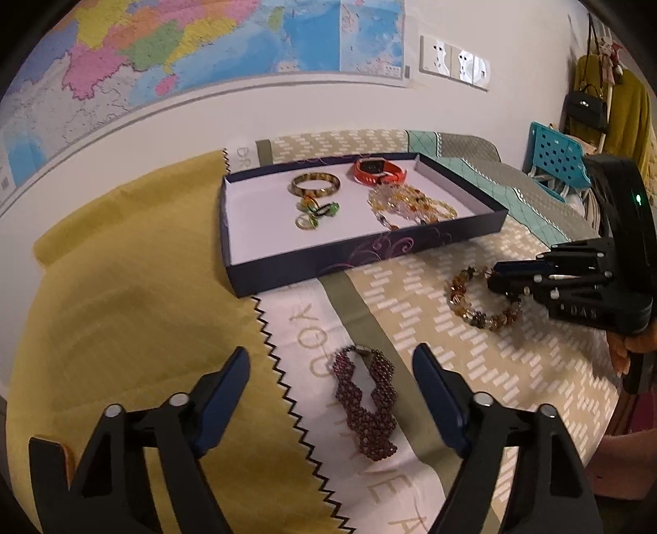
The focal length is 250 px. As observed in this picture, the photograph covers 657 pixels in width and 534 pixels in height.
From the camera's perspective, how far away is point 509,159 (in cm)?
60.6

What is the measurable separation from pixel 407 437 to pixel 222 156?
402mm

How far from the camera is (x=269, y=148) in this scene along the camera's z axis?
0.345 meters

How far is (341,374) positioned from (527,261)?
18.3cm

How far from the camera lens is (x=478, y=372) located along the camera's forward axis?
0.449 ft

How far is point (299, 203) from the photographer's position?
0.271m

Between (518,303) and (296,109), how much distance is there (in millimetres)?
405

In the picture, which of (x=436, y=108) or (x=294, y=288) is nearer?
(x=294, y=288)

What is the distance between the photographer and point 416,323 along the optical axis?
16.6cm

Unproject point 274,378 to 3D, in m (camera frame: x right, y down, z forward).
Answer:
(-0.032, 0.056, 0.138)

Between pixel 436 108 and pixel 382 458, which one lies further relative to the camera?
pixel 436 108

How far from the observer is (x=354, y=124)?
0.390 m

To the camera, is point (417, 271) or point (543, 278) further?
point (417, 271)

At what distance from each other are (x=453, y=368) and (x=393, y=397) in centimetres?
4.5

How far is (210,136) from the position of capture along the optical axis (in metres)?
0.310

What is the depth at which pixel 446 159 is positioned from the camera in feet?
1.311

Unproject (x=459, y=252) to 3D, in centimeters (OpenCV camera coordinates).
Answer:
(12.6, -3.1, 22.0)
